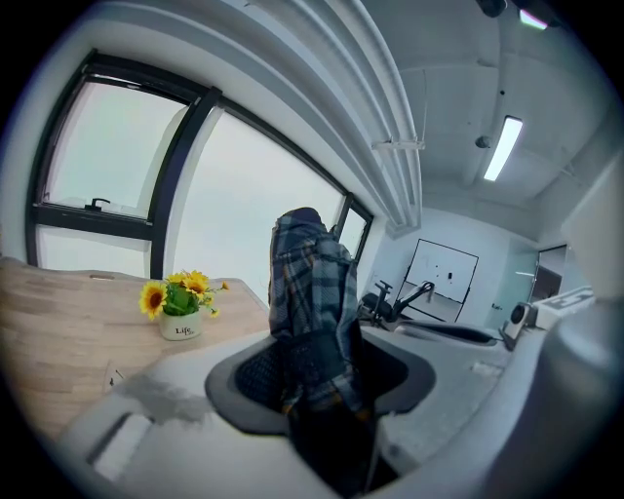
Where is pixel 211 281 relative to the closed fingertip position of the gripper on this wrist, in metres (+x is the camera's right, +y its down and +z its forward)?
(-0.521, 0.093, 0.535)

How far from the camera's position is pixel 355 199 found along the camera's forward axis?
6.101 ft

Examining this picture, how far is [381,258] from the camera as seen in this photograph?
2770 millimetres

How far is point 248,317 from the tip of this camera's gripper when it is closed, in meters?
0.50

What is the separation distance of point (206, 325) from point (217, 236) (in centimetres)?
71.6

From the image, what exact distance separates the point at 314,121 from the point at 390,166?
82.9cm

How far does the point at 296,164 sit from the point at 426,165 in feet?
8.65

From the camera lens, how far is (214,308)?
472 millimetres

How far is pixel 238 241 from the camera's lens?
3.397 feet

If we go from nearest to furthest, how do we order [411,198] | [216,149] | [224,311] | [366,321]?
1. [224,311]
2. [216,149]
3. [411,198]
4. [366,321]

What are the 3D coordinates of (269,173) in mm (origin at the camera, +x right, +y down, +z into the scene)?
(-344, -609, 1045)

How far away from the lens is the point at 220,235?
929 millimetres

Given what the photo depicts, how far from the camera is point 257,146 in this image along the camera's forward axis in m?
0.90

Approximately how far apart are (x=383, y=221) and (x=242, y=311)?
2.39 metres

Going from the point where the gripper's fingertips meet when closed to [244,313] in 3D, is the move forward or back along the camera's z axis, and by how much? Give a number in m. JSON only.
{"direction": "forward", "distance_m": 0.404}

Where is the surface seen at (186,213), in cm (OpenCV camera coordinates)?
(-78.4, -23.6, 73.1)

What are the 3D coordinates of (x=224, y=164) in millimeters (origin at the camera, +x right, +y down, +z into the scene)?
(-584, -578, 798)

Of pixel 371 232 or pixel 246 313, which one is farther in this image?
pixel 371 232

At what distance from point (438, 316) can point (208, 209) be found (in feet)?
11.39

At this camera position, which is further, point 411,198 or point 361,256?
point 361,256

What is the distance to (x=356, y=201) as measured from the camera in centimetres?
189.1

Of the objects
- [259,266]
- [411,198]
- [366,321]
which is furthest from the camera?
[366,321]

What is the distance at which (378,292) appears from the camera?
2.54 m

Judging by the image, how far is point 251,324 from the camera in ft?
1.54

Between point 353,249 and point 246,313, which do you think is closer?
point 246,313

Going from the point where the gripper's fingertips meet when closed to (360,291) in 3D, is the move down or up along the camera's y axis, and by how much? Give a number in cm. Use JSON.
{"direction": "down", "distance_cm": 62.4}

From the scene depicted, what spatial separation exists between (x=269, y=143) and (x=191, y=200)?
693 mm
